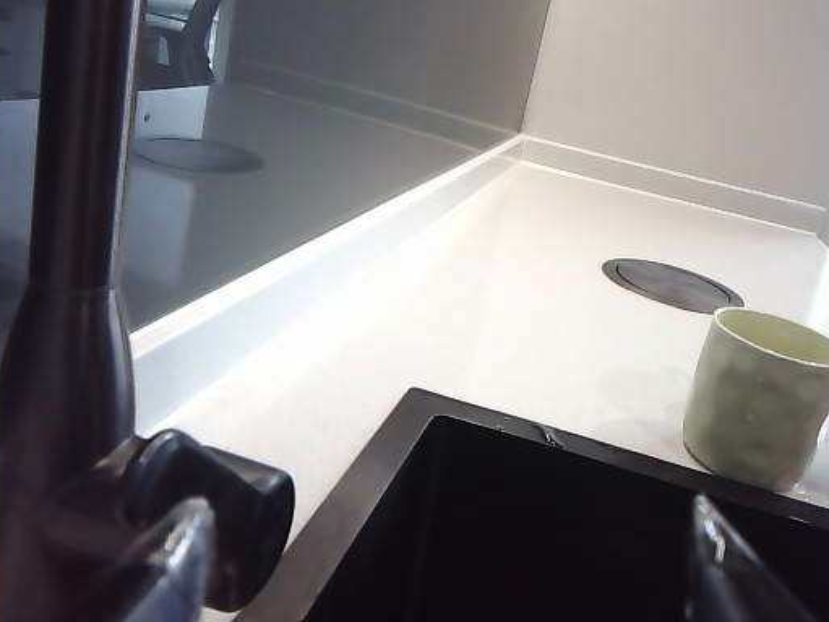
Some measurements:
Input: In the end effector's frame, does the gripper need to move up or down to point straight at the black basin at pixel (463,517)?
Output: Down
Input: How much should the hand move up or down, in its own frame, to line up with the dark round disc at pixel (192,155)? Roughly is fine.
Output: Down by 8 cm
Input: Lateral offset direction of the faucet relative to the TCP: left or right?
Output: Left
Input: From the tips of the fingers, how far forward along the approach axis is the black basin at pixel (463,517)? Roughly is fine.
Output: 26 cm
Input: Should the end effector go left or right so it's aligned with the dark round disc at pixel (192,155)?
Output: Left
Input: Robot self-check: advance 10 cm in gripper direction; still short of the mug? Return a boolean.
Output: True
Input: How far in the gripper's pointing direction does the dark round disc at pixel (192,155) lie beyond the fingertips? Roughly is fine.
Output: 32 cm
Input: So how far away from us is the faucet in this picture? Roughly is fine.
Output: 8 cm
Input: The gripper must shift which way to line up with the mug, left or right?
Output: Right
